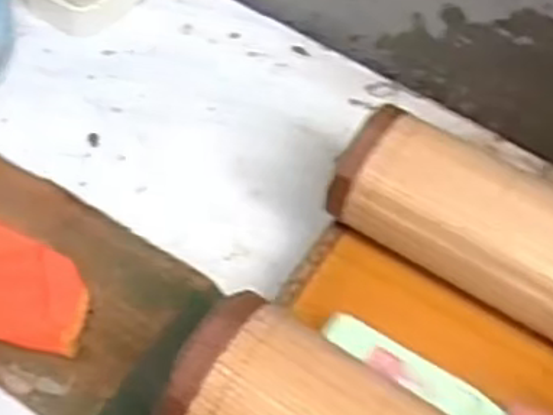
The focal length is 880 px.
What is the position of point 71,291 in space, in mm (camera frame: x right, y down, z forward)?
(-132, 54, 561)

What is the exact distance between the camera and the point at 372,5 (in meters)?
0.70

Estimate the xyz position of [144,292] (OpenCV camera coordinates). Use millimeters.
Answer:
(-87, 56, 573)

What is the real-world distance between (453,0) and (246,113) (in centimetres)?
18.0

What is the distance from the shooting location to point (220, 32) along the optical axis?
0.76m

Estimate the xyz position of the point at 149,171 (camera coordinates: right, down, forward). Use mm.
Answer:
(-97, -27, 662)

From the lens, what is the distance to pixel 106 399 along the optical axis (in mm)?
535

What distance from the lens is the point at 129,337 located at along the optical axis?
55.4 cm

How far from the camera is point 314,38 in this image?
76.1cm

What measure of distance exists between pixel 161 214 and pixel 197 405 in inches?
9.20

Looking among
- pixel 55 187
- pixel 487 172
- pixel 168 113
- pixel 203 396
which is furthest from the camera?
pixel 168 113

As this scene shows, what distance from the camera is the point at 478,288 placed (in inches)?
20.75

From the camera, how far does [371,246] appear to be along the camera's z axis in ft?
1.86

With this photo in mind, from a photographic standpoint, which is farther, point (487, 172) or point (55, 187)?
point (55, 187)

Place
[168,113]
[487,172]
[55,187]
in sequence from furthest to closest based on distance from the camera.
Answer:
[168,113]
[55,187]
[487,172]

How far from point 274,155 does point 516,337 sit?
234mm

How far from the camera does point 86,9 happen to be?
72.2 cm

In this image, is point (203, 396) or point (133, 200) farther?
point (133, 200)

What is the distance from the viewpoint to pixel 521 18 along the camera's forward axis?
24.23 inches

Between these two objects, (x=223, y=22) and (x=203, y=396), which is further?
(x=223, y=22)

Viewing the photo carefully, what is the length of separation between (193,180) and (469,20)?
0.767ft

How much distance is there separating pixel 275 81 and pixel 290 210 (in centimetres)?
12.7

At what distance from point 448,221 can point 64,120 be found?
1.041ft
